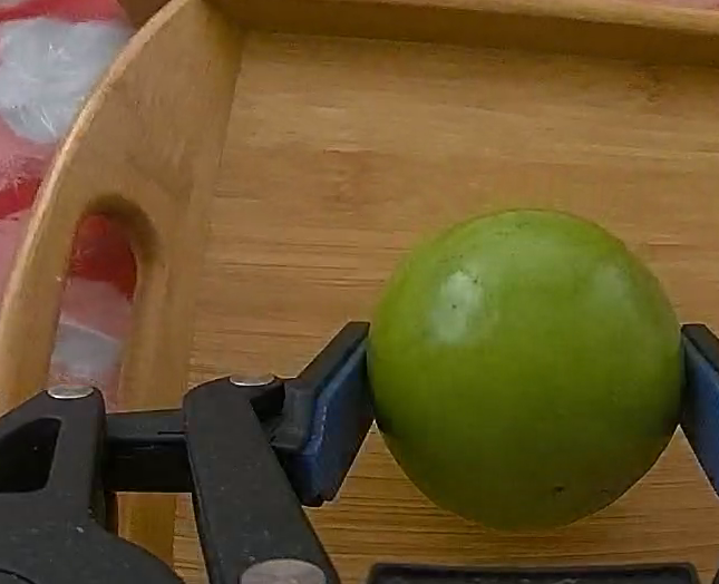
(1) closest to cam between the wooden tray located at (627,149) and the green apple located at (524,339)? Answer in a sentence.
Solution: Of the wooden tray located at (627,149) and the green apple located at (524,339), the camera is closer to the green apple.
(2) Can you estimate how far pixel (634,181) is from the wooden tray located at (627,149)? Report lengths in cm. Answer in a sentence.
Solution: Pixel (634,181) lies at a distance from the wooden tray located at (627,149) of about 1.1 centimetres.
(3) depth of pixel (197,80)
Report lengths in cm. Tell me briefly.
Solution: Pixel (197,80) sits 22.0 centimetres from the camera.
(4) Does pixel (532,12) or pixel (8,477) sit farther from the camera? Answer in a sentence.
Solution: Between pixel (8,477) and pixel (532,12), the one that lies farther from the camera is pixel (532,12).
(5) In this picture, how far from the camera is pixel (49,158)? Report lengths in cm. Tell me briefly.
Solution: The photo places pixel (49,158) at a depth of 22.3 centimetres.
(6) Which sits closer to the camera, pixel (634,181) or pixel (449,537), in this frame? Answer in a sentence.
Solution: Of pixel (449,537) and pixel (634,181), the one nearer the lens is pixel (449,537).
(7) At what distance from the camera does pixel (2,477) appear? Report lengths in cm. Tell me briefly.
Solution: The scene depth at pixel (2,477) is 9.1 centimetres.
